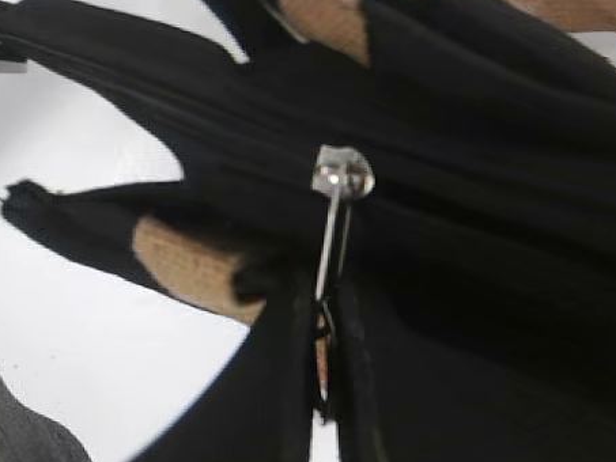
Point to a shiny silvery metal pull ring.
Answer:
(332, 238)

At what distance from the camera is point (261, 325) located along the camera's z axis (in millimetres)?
97

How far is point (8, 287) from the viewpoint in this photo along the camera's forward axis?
1.383 ft

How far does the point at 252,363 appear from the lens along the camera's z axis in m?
0.087

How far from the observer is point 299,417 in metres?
0.076

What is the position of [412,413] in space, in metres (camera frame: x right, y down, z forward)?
(0.012, 0.020, 0.076)

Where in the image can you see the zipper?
(340,174)

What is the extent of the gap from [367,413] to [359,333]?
1.8cm

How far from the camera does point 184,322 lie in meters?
0.363

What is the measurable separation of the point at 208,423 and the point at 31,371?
372 millimetres

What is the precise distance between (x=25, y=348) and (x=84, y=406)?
0.056 metres

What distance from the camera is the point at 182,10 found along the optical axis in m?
0.373

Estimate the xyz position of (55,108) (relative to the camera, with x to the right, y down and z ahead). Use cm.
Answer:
(-15.5, -7.6, 41.3)

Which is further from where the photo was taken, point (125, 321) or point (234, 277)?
point (125, 321)

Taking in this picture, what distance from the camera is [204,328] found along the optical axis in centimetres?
35.7

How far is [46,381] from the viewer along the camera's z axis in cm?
40.4

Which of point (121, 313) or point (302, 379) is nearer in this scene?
point (302, 379)
